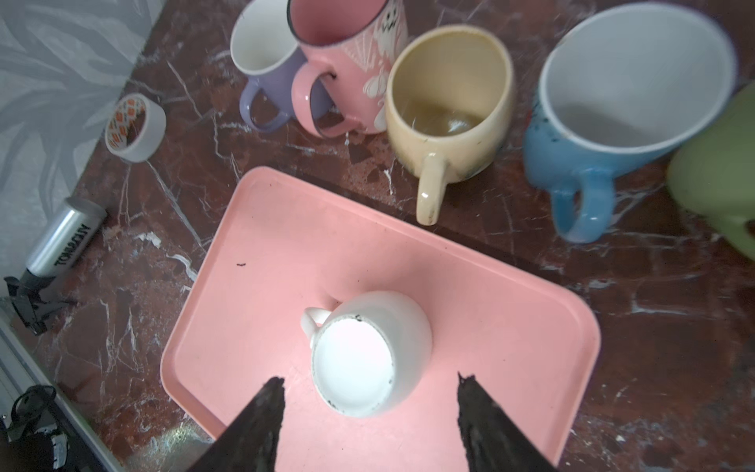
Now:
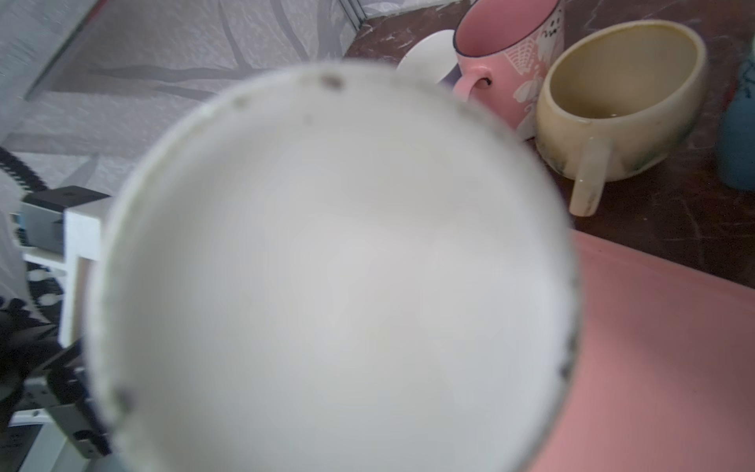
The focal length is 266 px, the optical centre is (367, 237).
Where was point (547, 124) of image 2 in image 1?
[394, 132]
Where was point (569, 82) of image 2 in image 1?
[411, 84]
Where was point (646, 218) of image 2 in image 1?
[479, 214]
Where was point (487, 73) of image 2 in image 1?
[329, 67]
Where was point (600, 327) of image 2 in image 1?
[446, 318]
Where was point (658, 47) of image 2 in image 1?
[480, 58]
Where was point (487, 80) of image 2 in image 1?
[331, 75]
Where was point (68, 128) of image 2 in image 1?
out of view
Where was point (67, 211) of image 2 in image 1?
out of view
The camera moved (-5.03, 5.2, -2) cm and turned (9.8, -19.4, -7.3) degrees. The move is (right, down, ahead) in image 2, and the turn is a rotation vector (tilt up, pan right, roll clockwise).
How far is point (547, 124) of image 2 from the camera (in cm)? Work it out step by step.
Same point in image 1: (394, 132)
Lens distortion: small
With the camera's turn undone = (394, 132) rotated by (-9.8, 19.4, 7.3) degrees = (499, 184)
Disparity in y = 184 - 124 = 60 px
Pixels from centre = 184 - 237 = -53 px
Depth = (focal length × move down - pixels from centre × move ahead) / disparity = (266 × 5.2 - (-53) × (-2)) / 60 = (1383.2 - 106) / 60 = 1277.2 / 60 = 21.3 cm
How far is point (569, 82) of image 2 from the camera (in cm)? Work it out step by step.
Same point in image 1: (411, 84)
Lens distortion: small, but non-square pixels can throw off triangulation
Depth by eye ≈ 22.5 cm
